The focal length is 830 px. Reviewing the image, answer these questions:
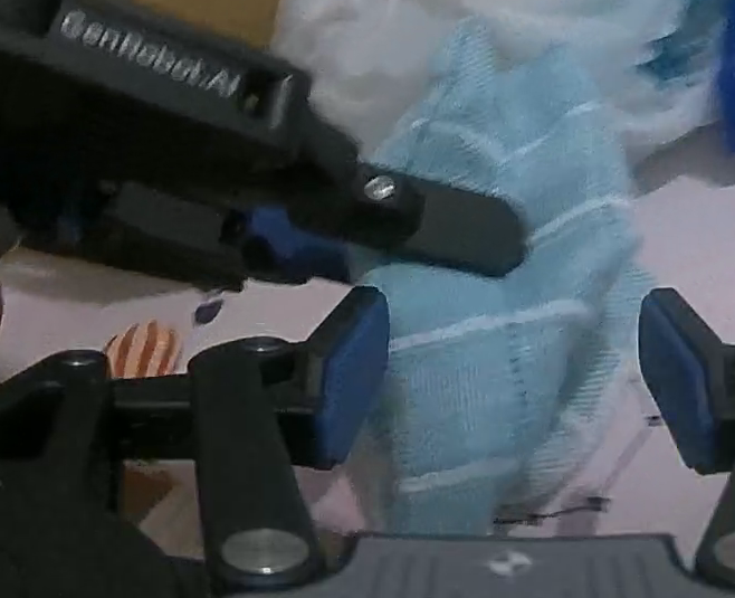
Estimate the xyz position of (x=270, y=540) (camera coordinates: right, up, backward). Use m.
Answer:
(-0.008, -0.020, -0.067)

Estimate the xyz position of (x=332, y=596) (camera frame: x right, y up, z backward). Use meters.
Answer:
(-0.003, -0.022, -0.060)

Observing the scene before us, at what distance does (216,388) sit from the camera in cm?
9.3

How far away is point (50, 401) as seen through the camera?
92mm

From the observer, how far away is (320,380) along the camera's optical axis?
0.334ft

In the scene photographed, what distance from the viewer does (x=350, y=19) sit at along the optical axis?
321 mm

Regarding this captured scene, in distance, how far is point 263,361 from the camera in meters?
0.101

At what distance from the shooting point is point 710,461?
92mm

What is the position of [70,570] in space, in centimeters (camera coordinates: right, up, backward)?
(-2.4, -2.2, -6.1)

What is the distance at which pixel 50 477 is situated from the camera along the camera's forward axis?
72 mm

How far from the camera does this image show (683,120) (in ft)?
0.881

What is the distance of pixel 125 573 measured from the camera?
6.1 cm
